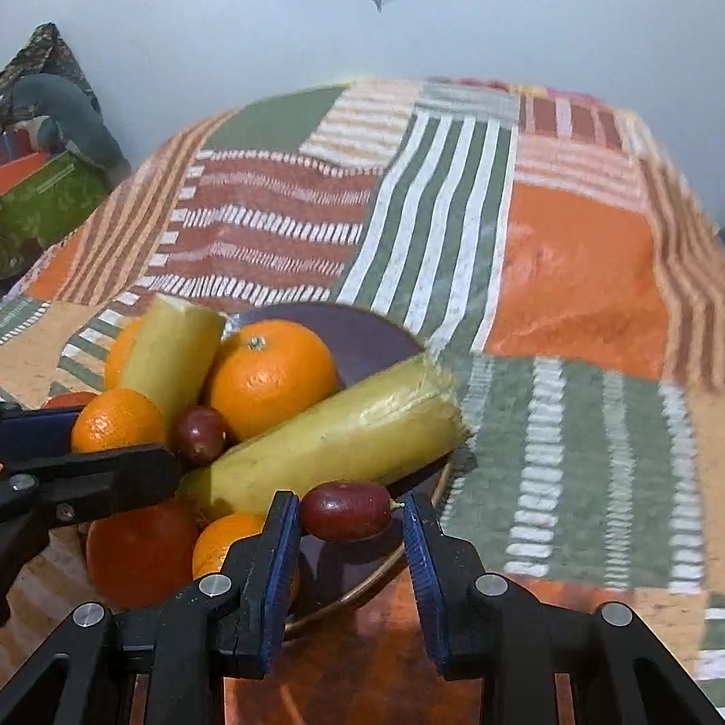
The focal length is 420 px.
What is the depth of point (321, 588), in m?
0.13
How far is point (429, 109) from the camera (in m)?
0.35
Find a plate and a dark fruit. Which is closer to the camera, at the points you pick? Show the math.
Plate: pixel (338, 575), depth ≈ 13.5 cm
Dark fruit: pixel (334, 510), depth ≈ 11.4 cm
Comparison: 11.4 < 13.5
Closer to the camera: dark fruit
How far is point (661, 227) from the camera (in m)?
0.24
